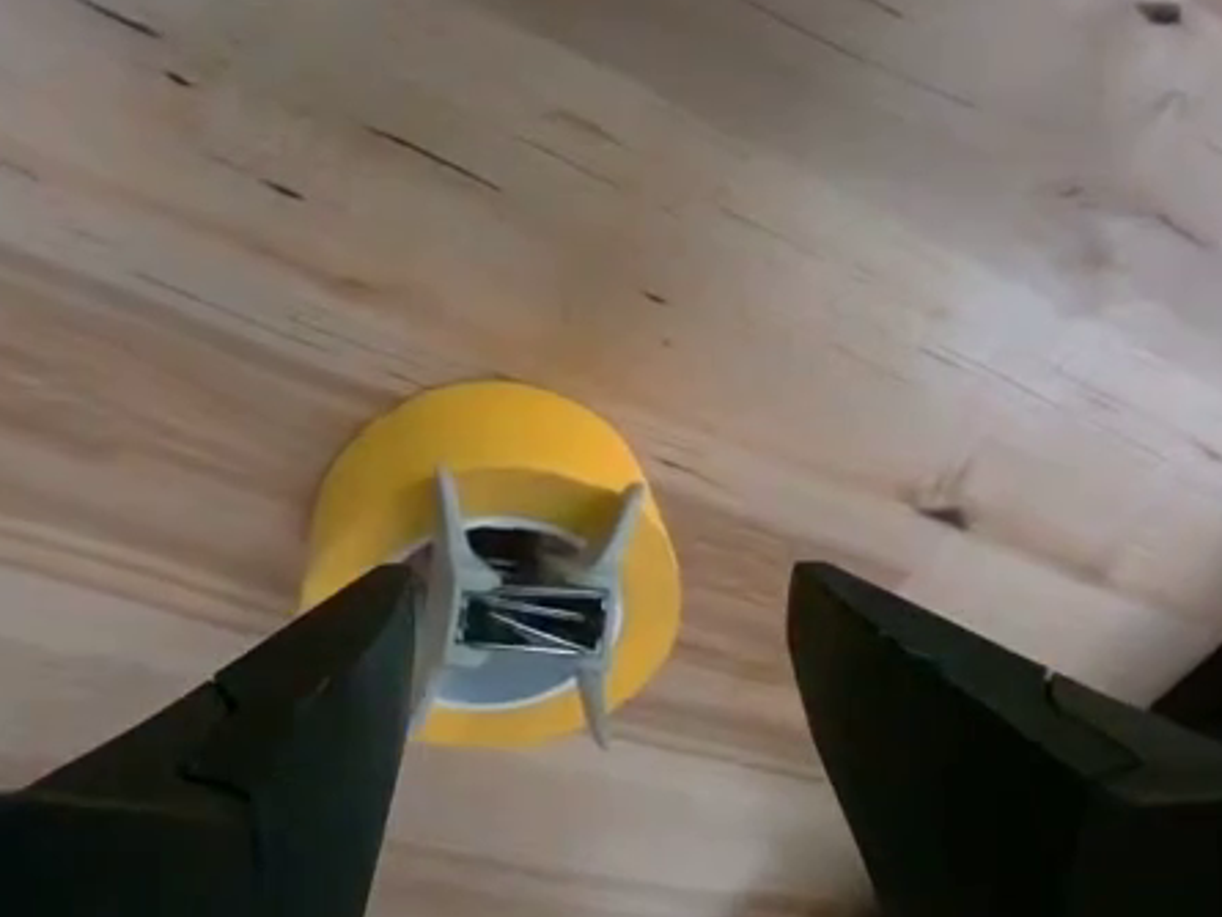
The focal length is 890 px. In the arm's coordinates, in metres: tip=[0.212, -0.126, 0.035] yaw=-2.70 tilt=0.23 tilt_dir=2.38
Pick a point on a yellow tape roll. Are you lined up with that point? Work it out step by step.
Yellow tape roll: pixel (498, 555)
Spot straight below the gripper: (588, 457)
Gap right in the picture ≈ -0.014 m
Gap up in the picture ≈ -0.012 m
Picture right, in the arm's axes = (cos(yaw), sin(yaw)) = (cos(-2.70), sin(-2.70)) = (-0.904, -0.427)
Picture up, in the arm's axes = (-sin(yaw), cos(yaw)) = (0.427, -0.904)
Move = gap right × picture right + gap up × picture up = -0.014 × (-0.904, -0.427) + (-0.012) × (0.427, -0.904) = (0.008, 0.017) m
New position = tip + move = (0.212, -0.126) + (0.008, 0.017) = (0.220, -0.109) m
Length of the move = √(0.008² + 0.017²) = 0.019 m
Lined up (within 0.02 m)? 0.019 < 0.02, so yes
